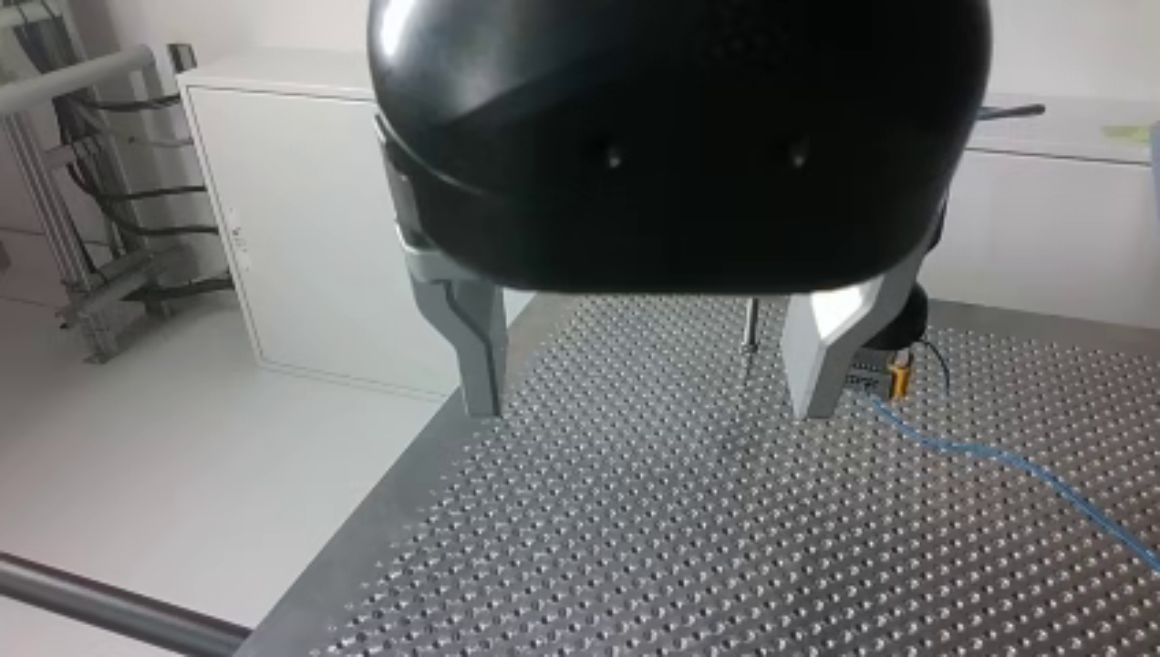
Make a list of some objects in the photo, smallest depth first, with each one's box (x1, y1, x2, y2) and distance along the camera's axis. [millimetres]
- small yellow black device: [889, 350, 914, 402]; 598 mm
- thin metal post: [0, 553, 252, 657]; 612 mm
- blue cable: [870, 400, 1160, 575]; 696 mm
- thin metal post: [741, 298, 761, 353]; 832 mm
- white metal cabinet: [183, 52, 460, 397]; 1709 mm
- metal pipe frame: [0, 44, 156, 115]; 1710 mm

